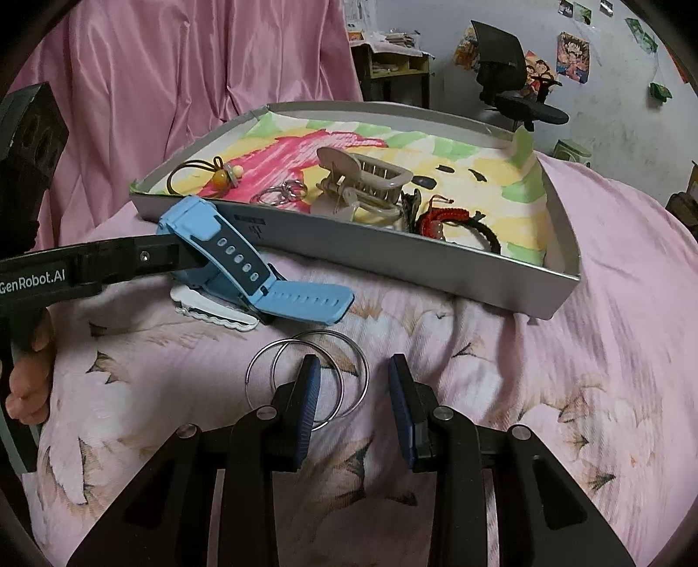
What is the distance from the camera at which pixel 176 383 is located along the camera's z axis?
101 millimetres

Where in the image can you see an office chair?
(511, 87)

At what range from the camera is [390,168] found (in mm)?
158

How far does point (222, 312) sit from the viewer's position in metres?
0.125

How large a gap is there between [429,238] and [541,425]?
3.68 inches

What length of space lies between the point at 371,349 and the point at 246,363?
0.188 feet

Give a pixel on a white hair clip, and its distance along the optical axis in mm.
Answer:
(214, 312), 125 mm

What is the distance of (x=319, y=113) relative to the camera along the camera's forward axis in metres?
0.300

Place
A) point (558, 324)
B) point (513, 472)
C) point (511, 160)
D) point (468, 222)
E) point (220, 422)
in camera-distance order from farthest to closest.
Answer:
point (511, 160), point (468, 222), point (558, 324), point (220, 422), point (513, 472)

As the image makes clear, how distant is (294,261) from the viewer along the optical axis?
0.495 ft

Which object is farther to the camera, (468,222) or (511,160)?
(511,160)

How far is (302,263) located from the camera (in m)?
0.150

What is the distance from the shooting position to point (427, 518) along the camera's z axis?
65 mm

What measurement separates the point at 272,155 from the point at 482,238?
0.219 metres

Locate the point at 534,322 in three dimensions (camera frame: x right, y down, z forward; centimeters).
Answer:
(9.7, 1.5, 11.7)

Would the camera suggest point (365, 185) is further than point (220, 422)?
Yes

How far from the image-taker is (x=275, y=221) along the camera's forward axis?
0.438 ft

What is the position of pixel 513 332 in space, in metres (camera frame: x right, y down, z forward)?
(0.082, 0.019, 0.116)

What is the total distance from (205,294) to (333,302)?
7.8 cm
